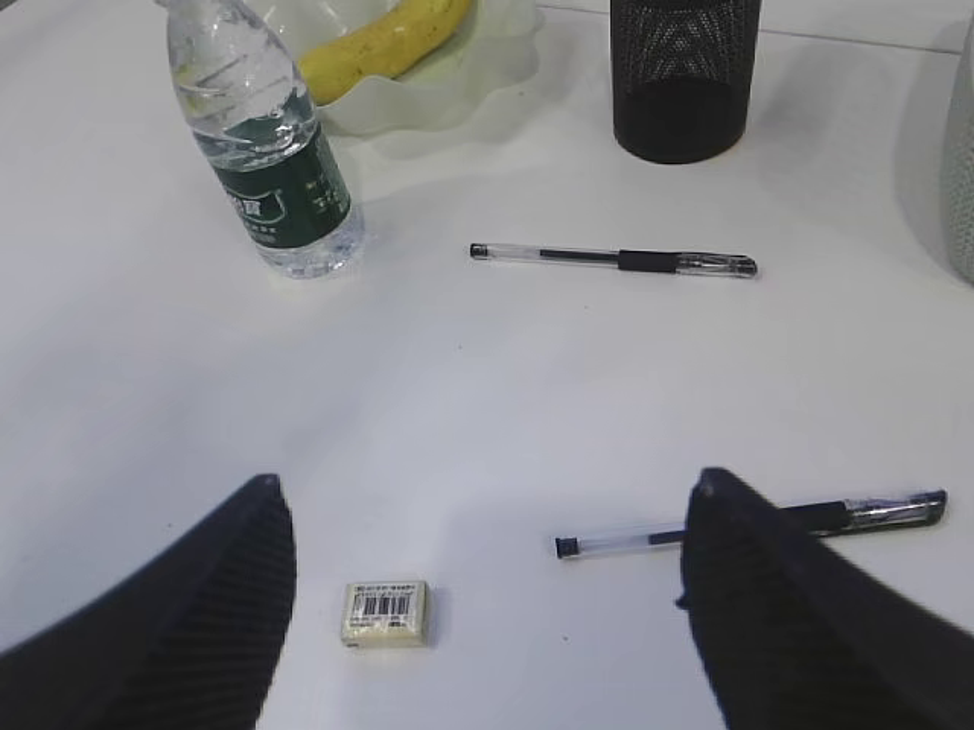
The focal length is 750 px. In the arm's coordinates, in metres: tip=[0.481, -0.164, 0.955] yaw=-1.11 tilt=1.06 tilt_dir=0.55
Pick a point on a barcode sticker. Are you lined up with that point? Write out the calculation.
Barcode sticker: pixel (384, 613)
Where the gripper would land if lowered straight down: (565, 704)
Gap right in the picture ≈ -0.066 m
Gap up in the picture ≈ 0.033 m
Picture right, in the arm's axes = (cos(yaw), sin(yaw)) = (cos(-1.11), sin(-1.11)) = (0.445, -0.896)
Picture up, in the arm's axes = (-sin(yaw), cos(yaw)) = (0.896, 0.445)
Move = gap right × picture right + gap up × picture up = -0.066 × (0.445, -0.896) + 0.033 × (0.896, 0.445) = (0.000, 0.074) m
New position = tip + move = (0.481, -0.164) + (0.000, 0.074) = (0.481, -0.090) m
Distance to move = √(0.000² + 0.074²) = 0.074 m
Lined up (within 0.02 m)? 0.074 ≥ 0.02, so no
